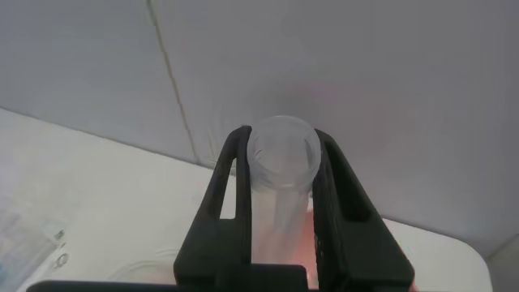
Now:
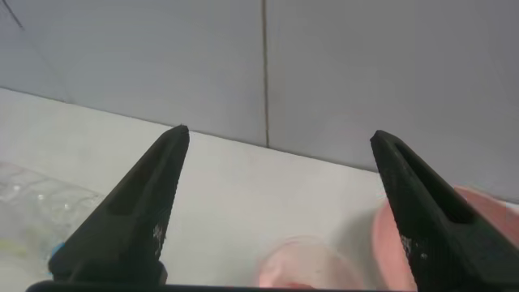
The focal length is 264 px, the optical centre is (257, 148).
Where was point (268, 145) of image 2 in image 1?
[199, 164]
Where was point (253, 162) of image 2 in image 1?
[181, 181]
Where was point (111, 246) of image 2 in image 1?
on the gripper
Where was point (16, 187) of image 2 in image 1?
out of view
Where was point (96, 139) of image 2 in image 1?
[43, 155]
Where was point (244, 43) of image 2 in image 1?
[154, 71]
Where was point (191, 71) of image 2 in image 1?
[119, 94]
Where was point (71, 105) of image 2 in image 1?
[30, 120]
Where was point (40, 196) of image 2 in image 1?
out of view
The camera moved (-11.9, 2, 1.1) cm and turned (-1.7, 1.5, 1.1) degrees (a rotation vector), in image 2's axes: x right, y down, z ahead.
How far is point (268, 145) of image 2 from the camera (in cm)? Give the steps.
Match in image 1: (199, 164)
Lens distortion: small
Without the rotation = (199, 164) rotated by (1.7, -1.5, -1.1) degrees = (192, 157)
Disparity in x = 192 - 268 = -76 px
Pixels from centre = 192 - 257 = -65 px
Depth = (focal length · move right - pixels from centre · move ahead) / disparity = (264 · (-11.9) - (-65) · 1.1) / (-76) = (-3141.6 - (-71.5)) / (-76) = -3070.1 / (-76) = 40.4 cm
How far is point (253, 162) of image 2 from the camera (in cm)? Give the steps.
Match in image 1: (181, 181)
Lens distortion: small
Without the rotation = (181, 181) rotated by (1.7, -1.5, -1.1) degrees = (174, 175)
Disparity in x = 174 - 253 = -79 px
Pixels from centre = 174 - 257 = -83 px
Depth = (focal length · move right - pixels from centre · move ahead) / disparity = (264 · (-11.9) - (-83) · 1.1) / (-79) = (-3141.6 - (-91.3)) / (-79) = -3050.3 / (-79) = 38.6 cm
